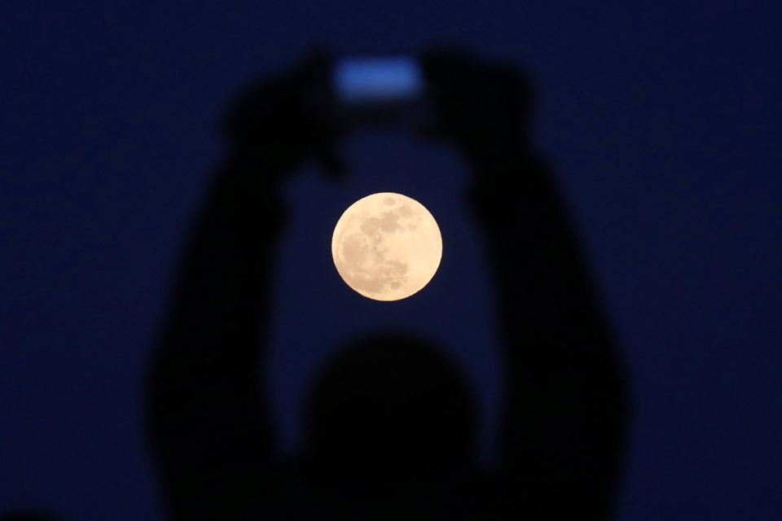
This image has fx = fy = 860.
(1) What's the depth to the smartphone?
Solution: approx. 95.0 cm
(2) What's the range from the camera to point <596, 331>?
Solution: approx. 74.4 cm
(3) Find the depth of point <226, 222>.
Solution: approx. 81.7 cm
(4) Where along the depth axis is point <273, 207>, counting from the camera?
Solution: approx. 83.0 cm
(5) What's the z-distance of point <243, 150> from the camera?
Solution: approx. 85.0 cm
